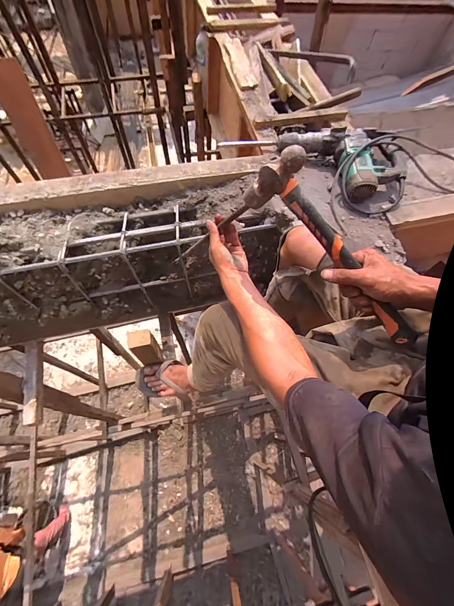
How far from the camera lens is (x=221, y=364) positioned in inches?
25.11

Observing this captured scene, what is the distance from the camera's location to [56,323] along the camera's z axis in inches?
35.34

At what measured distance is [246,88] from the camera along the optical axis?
0.984 metres

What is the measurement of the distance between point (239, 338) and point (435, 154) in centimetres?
94.6

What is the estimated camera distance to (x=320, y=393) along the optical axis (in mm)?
337

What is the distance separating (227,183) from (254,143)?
0.160 meters

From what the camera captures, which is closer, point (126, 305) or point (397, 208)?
point (397, 208)

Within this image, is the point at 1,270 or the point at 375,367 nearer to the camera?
the point at 375,367

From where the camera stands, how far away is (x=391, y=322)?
1.463ft

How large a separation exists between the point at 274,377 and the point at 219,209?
1.817 feet

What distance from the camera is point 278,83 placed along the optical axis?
39.43 inches

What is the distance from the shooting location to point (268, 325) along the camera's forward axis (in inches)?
18.54

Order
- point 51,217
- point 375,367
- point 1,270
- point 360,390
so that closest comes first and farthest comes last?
1. point 360,390
2. point 375,367
3. point 1,270
4. point 51,217

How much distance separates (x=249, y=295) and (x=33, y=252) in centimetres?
58.4

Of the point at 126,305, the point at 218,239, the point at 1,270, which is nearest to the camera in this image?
the point at 218,239

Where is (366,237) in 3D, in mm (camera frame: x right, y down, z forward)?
(381, -179, 759)

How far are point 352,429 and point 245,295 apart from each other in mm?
303

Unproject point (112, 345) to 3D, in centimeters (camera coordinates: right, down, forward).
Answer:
(-88.4, 32.5, 214.3)

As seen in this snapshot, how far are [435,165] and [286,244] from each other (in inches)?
26.66

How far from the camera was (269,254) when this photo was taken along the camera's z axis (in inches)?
35.14

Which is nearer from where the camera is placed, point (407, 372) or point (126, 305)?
point (407, 372)

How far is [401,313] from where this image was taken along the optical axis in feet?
1.419

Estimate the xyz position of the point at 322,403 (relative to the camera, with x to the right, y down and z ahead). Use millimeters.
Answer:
(109, 114, 317)
